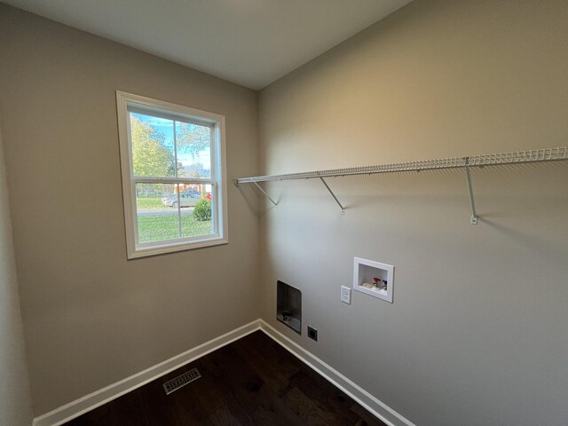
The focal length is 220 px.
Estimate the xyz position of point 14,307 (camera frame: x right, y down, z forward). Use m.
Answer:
(-1.49, 0.52, 1.24)

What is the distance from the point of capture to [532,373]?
3.15 ft

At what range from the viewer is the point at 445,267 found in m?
1.18

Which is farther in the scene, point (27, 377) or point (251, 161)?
point (251, 161)

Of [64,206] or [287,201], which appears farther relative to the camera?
[287,201]

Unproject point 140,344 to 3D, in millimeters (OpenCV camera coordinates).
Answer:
(-1119, 1029, 1755)

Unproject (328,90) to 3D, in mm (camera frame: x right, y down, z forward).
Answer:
(328, -900, 1646)

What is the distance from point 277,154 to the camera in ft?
6.98

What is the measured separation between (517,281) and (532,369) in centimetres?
37

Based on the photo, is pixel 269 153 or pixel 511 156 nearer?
pixel 511 156

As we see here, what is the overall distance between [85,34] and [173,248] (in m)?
1.54

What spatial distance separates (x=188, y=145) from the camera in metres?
1.99

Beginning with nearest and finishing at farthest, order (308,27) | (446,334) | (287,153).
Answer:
1. (446,334)
2. (308,27)
3. (287,153)

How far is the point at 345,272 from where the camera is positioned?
163 centimetres

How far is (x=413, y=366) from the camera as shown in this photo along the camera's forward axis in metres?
1.33

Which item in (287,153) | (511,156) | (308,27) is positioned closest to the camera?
(511,156)

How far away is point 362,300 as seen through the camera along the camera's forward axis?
154 centimetres

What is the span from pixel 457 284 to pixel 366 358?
0.82m

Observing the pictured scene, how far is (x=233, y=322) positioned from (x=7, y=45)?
2502 millimetres

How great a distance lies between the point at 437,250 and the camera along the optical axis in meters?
1.20

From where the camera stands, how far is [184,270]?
1941mm

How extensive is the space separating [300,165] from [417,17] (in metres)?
1.11

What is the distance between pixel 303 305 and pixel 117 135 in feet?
6.39
